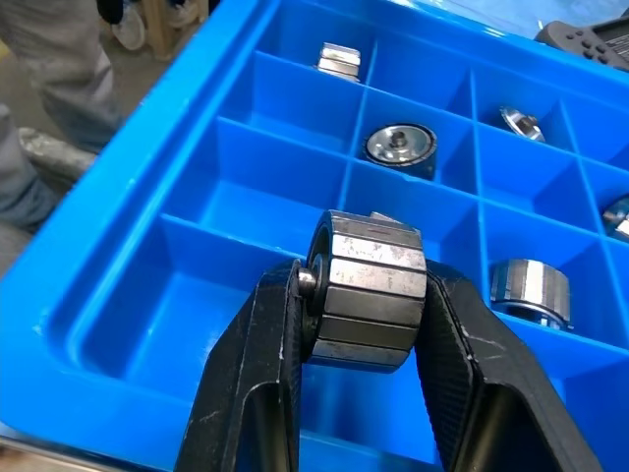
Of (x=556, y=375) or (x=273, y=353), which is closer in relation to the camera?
(x=273, y=353)

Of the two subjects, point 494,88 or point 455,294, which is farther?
point 494,88

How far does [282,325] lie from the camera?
0.069 metres

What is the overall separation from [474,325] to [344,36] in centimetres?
17.8

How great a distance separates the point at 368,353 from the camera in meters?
0.083

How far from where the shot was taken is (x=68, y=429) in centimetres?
7.3

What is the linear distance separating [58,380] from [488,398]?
0.261 feet

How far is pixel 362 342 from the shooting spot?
0.268 ft

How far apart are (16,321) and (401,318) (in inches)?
3.11

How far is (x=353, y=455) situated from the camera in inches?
3.42

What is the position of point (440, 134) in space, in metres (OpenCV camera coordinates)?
(0.059, -0.049, 0.177)

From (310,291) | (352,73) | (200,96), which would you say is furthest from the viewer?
(352,73)

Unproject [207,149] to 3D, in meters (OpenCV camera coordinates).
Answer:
(-0.037, -0.032, 0.137)

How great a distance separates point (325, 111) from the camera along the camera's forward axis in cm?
18.0

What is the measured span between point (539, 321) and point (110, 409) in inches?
5.16

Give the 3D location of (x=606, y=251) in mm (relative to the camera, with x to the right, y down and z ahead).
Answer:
(114, 4, 148)

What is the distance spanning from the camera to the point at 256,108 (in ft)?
0.605

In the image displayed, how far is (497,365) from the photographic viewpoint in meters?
0.062

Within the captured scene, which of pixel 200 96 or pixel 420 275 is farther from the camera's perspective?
pixel 200 96

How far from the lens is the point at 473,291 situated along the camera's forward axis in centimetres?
7.7

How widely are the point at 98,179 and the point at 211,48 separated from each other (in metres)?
0.073

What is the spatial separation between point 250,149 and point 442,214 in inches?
3.12

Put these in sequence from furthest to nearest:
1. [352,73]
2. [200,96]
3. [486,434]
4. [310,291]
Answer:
[352,73], [200,96], [310,291], [486,434]
